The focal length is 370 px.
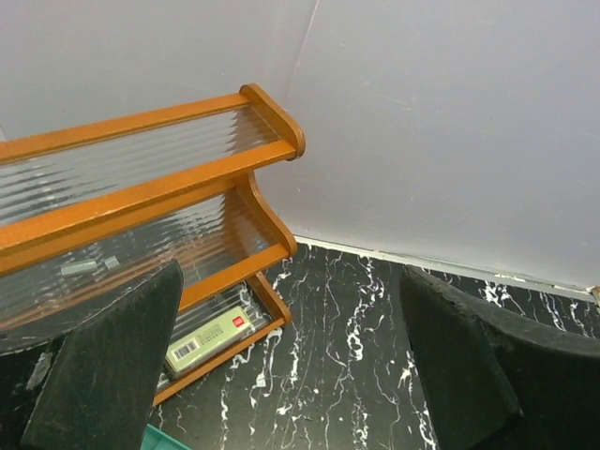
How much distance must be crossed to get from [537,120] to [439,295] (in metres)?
0.527

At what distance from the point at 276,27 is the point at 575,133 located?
0.444 metres

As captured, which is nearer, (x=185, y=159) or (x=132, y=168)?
(x=132, y=168)

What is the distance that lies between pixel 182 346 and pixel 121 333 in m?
0.386

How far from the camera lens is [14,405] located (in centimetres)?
6.2

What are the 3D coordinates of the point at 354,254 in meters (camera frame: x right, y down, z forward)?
(0.115, 0.050, 0.688)

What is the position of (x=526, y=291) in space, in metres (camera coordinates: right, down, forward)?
(0.471, 0.128, 0.735)

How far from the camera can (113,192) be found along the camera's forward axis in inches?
11.26

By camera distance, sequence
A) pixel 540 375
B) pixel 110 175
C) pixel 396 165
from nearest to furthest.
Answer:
pixel 540 375
pixel 110 175
pixel 396 165

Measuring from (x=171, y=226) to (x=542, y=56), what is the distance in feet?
1.640

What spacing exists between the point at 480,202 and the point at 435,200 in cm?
7.7

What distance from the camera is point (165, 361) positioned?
45.5 centimetres

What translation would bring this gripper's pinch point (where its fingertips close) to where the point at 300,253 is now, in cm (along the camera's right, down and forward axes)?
(1.5, 2.7, 51.1)

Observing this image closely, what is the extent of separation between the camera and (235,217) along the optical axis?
0.487 metres

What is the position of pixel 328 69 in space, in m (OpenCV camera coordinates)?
(0.046, -0.203, 0.471)

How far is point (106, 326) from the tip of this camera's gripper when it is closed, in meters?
0.074

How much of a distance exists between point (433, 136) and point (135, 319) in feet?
1.715

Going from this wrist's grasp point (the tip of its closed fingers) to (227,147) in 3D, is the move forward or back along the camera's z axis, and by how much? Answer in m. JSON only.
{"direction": "forward", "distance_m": 0.208}

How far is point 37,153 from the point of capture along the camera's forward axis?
0.966 feet

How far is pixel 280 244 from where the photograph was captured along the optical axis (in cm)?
46.3

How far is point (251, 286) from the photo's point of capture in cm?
58.9

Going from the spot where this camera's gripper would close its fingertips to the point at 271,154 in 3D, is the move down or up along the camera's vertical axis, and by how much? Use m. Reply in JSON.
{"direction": "up", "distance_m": 0.091}

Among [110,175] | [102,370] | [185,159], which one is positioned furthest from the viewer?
[185,159]

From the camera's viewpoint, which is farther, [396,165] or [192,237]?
[396,165]

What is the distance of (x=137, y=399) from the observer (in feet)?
0.358

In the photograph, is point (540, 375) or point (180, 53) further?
point (180, 53)

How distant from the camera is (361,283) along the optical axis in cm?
65.1
